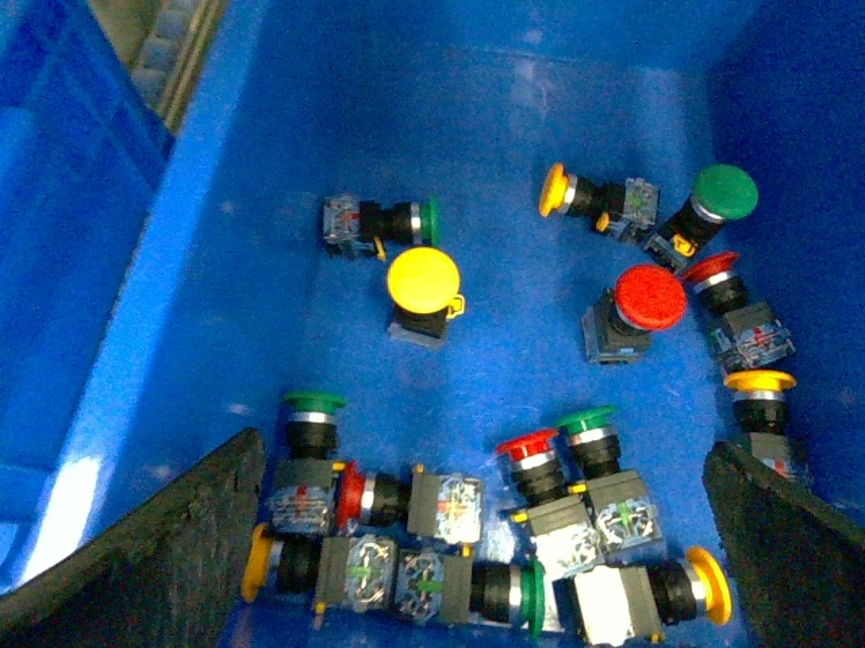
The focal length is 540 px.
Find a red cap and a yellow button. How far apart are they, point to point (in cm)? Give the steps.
Red cap: at (650, 296), depth ≈ 27.4 cm
Yellow button: at (422, 276), depth ≈ 28.8 cm
Gap in the image plane ≈ 11.7 cm
Depth gap = 28.8 − 27.4 = 1.4 cm
Total distance = √(gap in the image plane² + depth gap²) = √(11.7² + 1.4²) = 11.8 cm
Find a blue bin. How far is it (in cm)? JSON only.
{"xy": [388, 101], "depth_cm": 40.9}
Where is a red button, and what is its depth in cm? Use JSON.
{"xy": [719, 263], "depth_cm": 32.2}
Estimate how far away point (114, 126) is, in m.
0.320
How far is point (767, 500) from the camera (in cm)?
8.3
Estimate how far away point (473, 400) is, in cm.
31.9
